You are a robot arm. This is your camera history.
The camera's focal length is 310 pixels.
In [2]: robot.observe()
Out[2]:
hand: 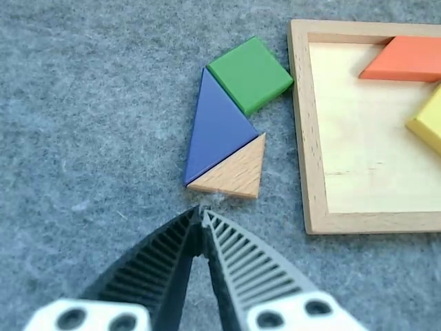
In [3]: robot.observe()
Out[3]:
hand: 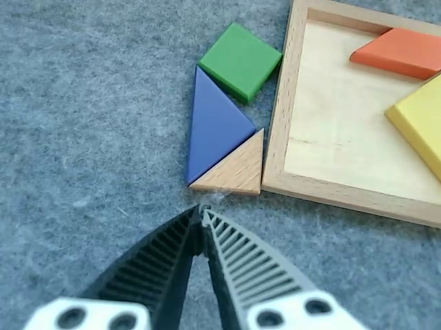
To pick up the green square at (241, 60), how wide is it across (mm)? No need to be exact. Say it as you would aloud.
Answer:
thirty-two millimetres
